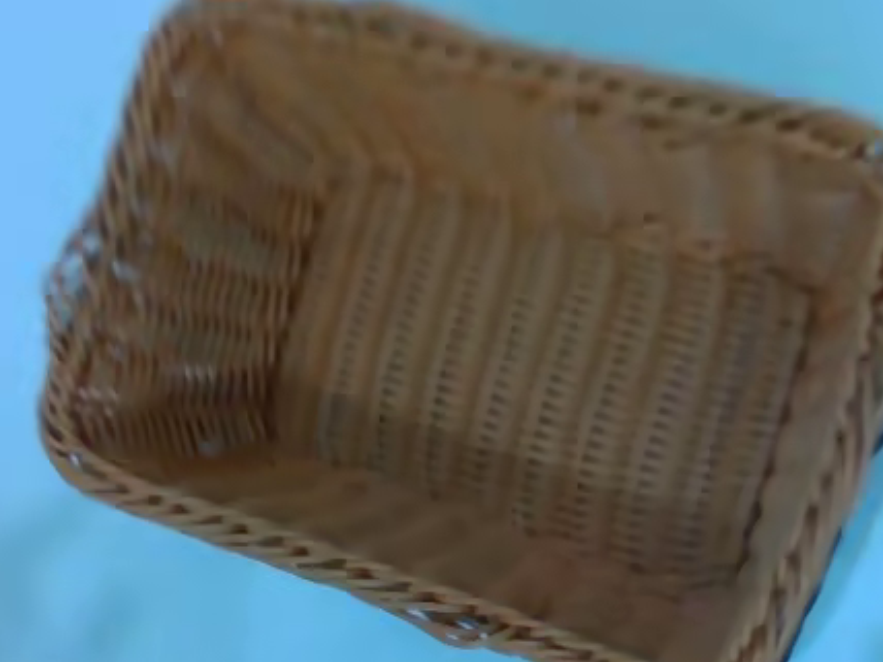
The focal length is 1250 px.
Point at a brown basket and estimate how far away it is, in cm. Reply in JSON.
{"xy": [516, 378], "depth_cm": 56.8}
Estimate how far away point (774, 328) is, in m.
0.535
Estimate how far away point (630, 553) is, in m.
0.551
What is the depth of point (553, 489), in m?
0.562
